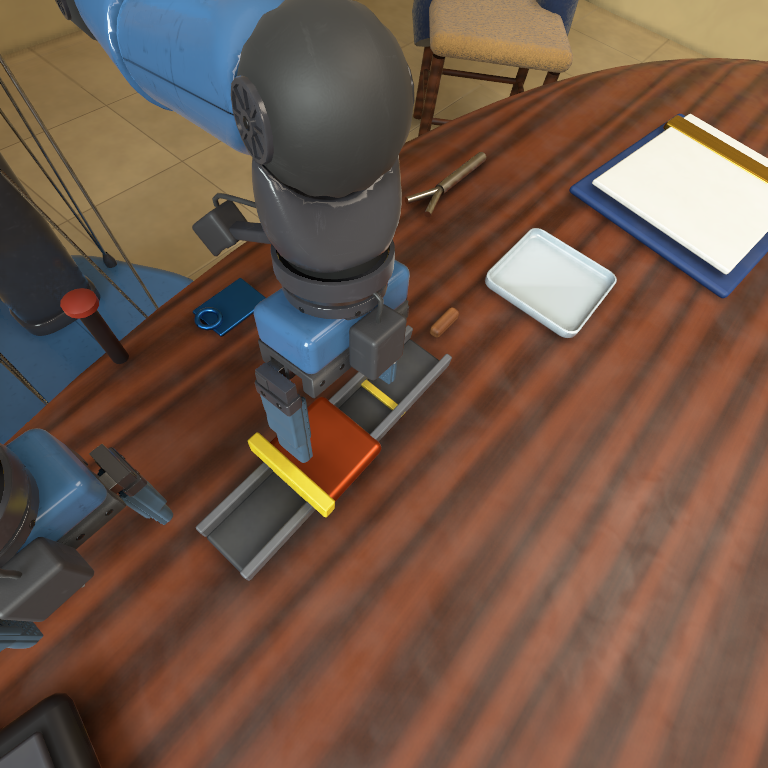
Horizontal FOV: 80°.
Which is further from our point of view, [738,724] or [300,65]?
[738,724]

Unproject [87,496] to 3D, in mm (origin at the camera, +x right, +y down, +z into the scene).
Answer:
(-152, 58, 233)

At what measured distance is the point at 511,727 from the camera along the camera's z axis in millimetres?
353

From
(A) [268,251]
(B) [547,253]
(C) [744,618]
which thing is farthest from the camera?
(B) [547,253]

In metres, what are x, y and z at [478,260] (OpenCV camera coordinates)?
(0.122, -0.160, 0.590)

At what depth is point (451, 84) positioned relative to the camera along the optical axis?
7.447 feet

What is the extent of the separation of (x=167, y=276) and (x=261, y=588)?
3.365 feet

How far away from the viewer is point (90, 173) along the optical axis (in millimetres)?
1705

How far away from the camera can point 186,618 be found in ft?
1.195

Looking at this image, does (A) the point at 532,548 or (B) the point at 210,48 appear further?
(A) the point at 532,548

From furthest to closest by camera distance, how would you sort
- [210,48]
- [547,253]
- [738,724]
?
1. [547,253]
2. [738,724]
3. [210,48]

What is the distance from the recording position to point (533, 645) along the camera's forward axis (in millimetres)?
382

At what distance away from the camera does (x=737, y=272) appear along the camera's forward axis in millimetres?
615

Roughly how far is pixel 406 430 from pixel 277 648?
220 millimetres

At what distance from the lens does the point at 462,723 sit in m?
0.351

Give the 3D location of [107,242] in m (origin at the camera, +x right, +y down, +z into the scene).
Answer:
(-0.943, -0.483, 1.556)

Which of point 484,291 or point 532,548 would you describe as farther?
point 484,291

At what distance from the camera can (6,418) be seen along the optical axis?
958 mm

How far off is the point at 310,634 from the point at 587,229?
60.9cm

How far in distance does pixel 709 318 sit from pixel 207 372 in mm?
614

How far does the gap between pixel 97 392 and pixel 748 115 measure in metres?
1.152

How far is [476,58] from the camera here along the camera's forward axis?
149.3 cm

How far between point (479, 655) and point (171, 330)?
432mm
